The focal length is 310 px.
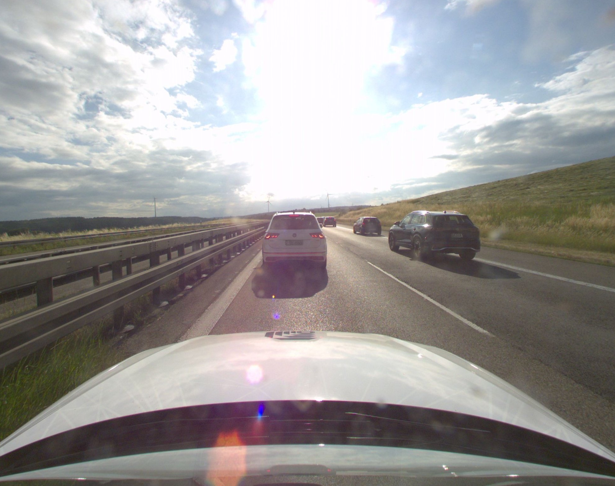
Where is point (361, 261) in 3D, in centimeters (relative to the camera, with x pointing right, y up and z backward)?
(173, -56, -1031)

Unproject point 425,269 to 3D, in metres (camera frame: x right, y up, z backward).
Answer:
(3.17, -0.69, -8.74)

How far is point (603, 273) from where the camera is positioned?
27.8 ft

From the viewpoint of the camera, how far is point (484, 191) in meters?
64.6

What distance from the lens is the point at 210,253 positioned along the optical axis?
27.2 ft

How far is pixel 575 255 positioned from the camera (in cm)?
1123

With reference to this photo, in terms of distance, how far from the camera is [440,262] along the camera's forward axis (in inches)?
393

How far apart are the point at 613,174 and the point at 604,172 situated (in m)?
4.77

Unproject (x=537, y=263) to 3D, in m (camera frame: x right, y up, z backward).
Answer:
(6.94, -0.58, -9.96)

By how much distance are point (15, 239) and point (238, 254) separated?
52.0 ft

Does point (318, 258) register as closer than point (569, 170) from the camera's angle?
Yes

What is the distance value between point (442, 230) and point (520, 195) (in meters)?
45.4

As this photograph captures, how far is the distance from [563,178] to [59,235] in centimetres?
7013

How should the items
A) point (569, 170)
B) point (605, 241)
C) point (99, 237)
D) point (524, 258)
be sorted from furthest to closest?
1. point (569, 170)
2. point (99, 237)
3. point (605, 241)
4. point (524, 258)

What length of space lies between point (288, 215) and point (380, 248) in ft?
23.4

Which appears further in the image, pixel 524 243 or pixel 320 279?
pixel 524 243

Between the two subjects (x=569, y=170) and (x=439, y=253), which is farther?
(x=569, y=170)

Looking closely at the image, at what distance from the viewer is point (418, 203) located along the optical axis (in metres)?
78.5

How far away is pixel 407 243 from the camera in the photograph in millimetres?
11772

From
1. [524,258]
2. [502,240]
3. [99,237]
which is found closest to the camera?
[524,258]

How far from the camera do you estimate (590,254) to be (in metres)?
12.2

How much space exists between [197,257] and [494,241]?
54.6 ft

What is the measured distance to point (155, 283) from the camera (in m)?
4.72
